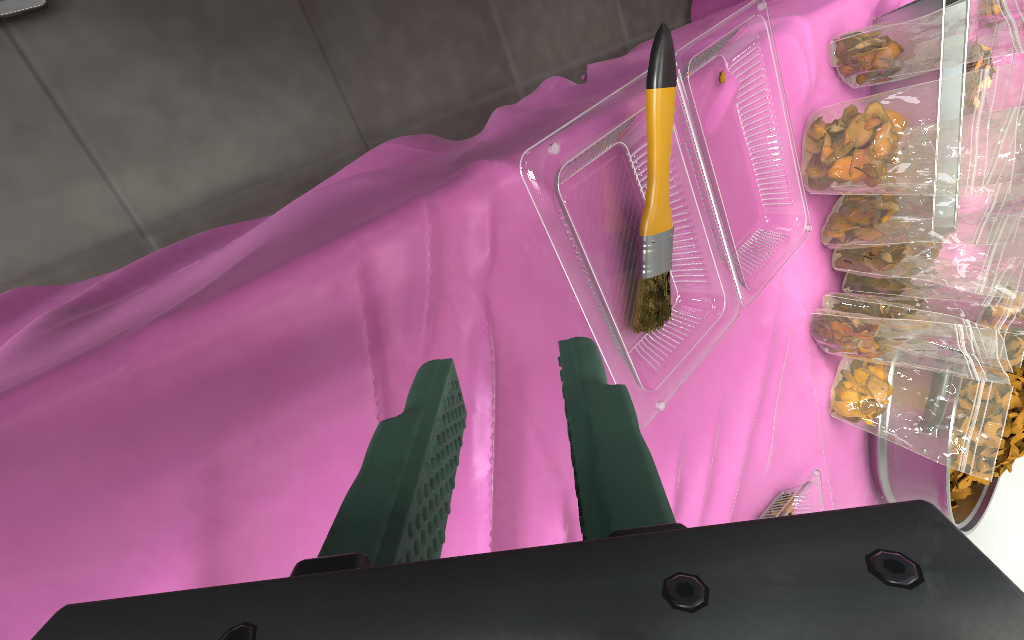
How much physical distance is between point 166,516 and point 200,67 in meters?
0.854

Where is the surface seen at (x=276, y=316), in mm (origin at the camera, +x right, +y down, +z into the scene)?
(-97, -1, 212)

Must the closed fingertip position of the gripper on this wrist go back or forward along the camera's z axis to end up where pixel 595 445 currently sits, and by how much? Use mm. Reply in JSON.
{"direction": "back", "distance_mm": 53}

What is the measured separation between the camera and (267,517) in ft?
0.713

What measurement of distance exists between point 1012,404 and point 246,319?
76.4cm

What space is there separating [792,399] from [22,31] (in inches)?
41.47

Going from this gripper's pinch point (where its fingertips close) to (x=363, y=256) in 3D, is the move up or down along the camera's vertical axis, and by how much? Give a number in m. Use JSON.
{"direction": "up", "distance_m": 0.046}

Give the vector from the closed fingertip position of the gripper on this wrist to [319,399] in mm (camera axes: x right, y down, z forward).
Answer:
(-83, 17, 71)

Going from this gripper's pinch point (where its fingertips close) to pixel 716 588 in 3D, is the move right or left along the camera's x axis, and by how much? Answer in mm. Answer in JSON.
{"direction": "right", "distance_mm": 22}

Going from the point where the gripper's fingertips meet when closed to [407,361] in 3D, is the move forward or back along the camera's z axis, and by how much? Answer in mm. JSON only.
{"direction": "forward", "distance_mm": 96}

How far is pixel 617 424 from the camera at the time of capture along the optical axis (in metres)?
0.104

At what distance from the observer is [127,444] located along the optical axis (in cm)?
18.7

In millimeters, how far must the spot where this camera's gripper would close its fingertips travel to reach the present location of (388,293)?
109

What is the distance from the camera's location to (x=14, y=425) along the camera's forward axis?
6.63 inches

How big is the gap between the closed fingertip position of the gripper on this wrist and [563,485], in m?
0.194

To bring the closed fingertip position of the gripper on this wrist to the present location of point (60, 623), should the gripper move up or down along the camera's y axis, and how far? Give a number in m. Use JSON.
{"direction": "down", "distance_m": 0.022}

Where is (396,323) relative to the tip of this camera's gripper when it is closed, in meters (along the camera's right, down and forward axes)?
(-0.054, -0.016, 0.091)

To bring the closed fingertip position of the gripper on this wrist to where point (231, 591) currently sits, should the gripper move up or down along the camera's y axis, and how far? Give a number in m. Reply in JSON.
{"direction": "down", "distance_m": 0.017}

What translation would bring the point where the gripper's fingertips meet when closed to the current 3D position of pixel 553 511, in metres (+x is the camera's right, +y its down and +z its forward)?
(0.026, 0.101, 0.165)

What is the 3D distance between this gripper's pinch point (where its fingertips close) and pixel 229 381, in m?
0.125
